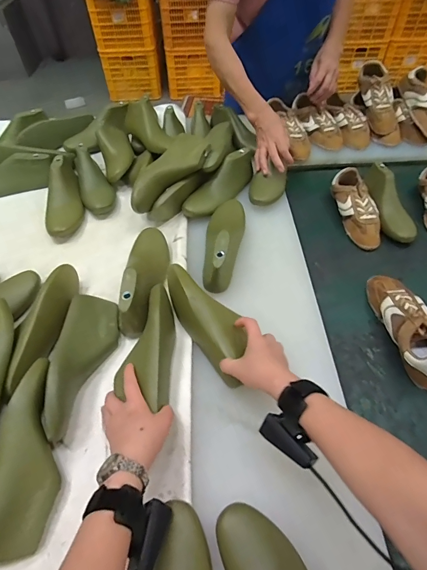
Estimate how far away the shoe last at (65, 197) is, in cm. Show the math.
Edge pixels: (69, 154), (63, 240)
Physical span across the view ≈ 19.6 cm
Apparent span = √((69 - 63)² + (240 - 154)²) = 86 px
Focal length ≈ 350 px
Distance = focal length × physical span / apparent span = 350 × 19.6 / 86 = 79.8 cm
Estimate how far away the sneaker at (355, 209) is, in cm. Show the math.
Edge pixels: (342, 169), (372, 250)
Physical span across the view ≈ 20.3 cm
Apparent span = √((372 - 342)² + (250 - 169)²) = 86 px
Distance = focal length × physical span / apparent span = 350 × 20.3 / 86 = 82.6 cm
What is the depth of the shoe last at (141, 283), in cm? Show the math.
Edge pixels: (159, 229), (123, 335)
Physical span across the view ≈ 20.3 cm
Apparent span = √((159 - 123)² + (335 - 229)²) = 112 px
Distance = focal length × physical span / apparent span = 350 × 20.3 / 112 = 63.4 cm
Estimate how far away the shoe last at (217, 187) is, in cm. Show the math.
Edge pixels: (251, 151), (189, 218)
Physical span across the view ≈ 21.1 cm
Apparent span = √((251 - 189)² + (218 - 151)²) = 91 px
Distance = focal length × physical span / apparent span = 350 × 21.1 / 91 = 81.2 cm
